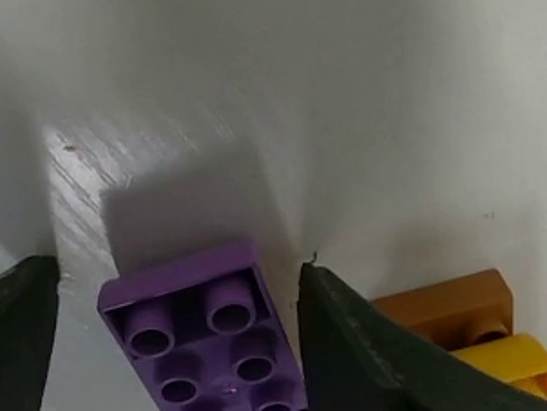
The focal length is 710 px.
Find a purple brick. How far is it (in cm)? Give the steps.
Location: (194, 324)
Edge pixels: (149, 391), (287, 341)
Size in pixels = √((287 − 149)² + (391 − 341)²) = 147 px
True size ≈ 3.0 cm
Depth = focal length × true size ÷ size in pixels = 710 × 3.0 ÷ 147 = 14.5 cm
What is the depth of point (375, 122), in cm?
13.6
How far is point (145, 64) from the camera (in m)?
0.12
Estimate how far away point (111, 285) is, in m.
0.14
